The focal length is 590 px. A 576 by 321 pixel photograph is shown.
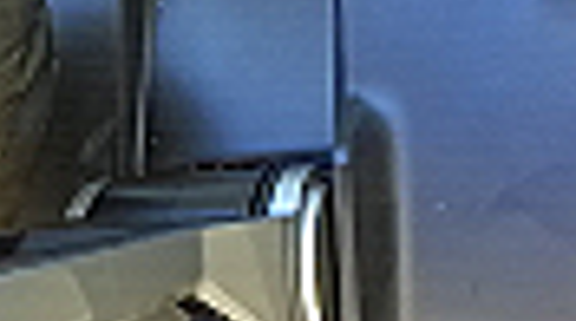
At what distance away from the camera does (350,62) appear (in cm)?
42.0

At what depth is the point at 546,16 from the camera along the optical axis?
0.398 metres

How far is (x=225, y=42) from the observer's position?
47.4cm

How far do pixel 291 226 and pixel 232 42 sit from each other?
0.186 metres

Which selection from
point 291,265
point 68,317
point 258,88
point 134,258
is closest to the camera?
point 68,317

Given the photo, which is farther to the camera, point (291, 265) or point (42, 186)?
point (42, 186)

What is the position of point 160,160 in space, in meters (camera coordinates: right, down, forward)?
(-0.104, 0.000, 0.475)

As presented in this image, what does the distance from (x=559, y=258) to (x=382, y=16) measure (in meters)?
0.189

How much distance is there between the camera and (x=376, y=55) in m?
0.415

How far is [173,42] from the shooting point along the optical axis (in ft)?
1.610

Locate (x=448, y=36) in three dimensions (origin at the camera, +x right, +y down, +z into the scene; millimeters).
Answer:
(102, -80, 407)

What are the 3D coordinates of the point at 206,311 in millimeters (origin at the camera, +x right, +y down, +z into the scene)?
(-40, 74, 284)

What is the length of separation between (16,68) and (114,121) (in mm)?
109

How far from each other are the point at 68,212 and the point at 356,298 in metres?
0.198

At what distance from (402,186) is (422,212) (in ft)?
0.067

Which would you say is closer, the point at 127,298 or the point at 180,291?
the point at 127,298

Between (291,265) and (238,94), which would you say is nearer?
(291,265)

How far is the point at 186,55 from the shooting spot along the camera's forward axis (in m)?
0.485

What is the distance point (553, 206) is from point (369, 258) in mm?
112

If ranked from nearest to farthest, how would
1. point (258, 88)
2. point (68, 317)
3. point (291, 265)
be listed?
point (68, 317) → point (291, 265) → point (258, 88)

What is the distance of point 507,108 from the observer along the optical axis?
1.295 ft

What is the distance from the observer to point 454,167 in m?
0.395

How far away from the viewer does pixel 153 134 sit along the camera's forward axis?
483mm
